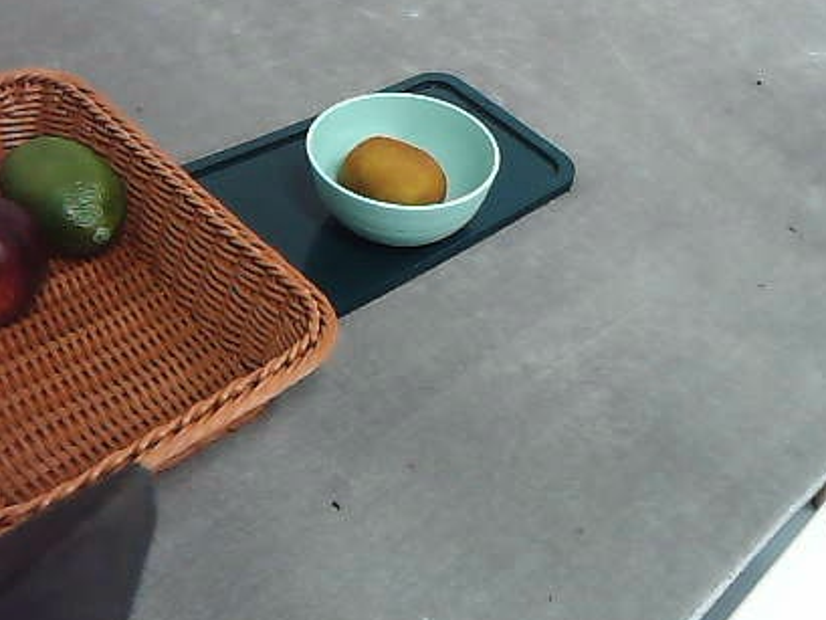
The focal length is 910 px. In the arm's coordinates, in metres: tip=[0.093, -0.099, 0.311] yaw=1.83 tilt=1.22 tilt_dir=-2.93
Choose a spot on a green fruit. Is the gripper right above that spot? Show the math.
Green fruit: at (67, 186)
Going straight down, the gripper lands: below the picture
Offset right in the picture ≈ -0.207 m
Offset up in the picture ≈ 0.328 m
Picture right, in the arm's axes = (cos(yaw), sin(yaw)) = (cos(1.83), sin(1.83)) = (-0.256, 0.967)
Picture up, in the arm's axes = (-sin(yaw), cos(yaw)) = (-0.967, -0.256)
Move = offset right × picture right + offset up × picture up = -0.207 × (-0.256, 0.967) + 0.328 × (-0.967, -0.256) = (-0.264, -0.284) m
Target = tip + move = (0.093, -0.099) + (-0.264, -0.284) = (-0.171, -0.383) m
Distance to move = √((-0.264)² + (-0.284)²) = 0.388 m
Lined up (within 0.02 m)? 0.388 ≥ 0.02, so no
